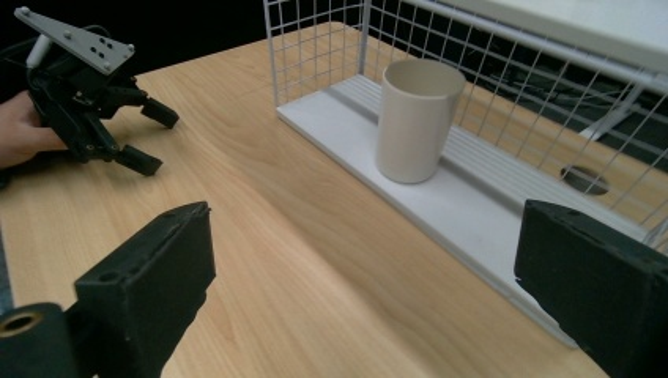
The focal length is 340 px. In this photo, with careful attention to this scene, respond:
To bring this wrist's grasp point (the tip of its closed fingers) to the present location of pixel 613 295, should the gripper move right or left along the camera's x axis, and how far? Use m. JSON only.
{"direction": "right", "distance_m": 0.045}

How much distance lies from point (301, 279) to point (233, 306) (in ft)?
0.192

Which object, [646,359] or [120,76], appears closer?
[646,359]

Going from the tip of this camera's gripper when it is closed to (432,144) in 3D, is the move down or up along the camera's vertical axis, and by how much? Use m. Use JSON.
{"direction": "up", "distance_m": 0.047}

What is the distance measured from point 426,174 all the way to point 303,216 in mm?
129

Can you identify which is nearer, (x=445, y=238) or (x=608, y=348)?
(x=608, y=348)

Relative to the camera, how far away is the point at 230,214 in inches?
13.42

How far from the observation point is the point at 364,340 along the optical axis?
0.259m

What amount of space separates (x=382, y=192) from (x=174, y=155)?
24.6cm

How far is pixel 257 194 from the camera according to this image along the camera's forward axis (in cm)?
36.1

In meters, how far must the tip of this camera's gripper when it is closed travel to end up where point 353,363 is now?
0.181

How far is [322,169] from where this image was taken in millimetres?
391

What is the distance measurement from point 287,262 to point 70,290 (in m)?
0.179

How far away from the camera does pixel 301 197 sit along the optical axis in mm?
359

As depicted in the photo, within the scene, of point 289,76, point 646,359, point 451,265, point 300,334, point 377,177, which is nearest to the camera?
point 646,359

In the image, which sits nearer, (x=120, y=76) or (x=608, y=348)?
(x=608, y=348)

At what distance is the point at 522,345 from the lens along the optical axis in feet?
0.851

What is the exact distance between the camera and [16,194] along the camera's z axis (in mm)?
350

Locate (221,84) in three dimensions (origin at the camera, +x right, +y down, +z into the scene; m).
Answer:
(-0.170, -0.158, 0.518)

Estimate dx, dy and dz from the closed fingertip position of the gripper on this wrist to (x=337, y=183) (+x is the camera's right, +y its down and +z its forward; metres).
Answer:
(-0.004, -0.012, 0.263)

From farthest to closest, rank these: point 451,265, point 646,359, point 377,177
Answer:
point 377,177 → point 451,265 → point 646,359

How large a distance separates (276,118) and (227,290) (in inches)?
9.82

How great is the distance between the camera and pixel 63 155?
1.296ft

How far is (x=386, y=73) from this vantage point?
0.307 m

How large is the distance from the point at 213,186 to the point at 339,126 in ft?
0.537

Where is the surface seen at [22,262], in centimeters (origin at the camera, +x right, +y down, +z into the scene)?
(-27.0, 6.4, 29.6)

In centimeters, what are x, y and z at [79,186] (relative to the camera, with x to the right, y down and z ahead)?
(-26.9, -0.2, 36.1)
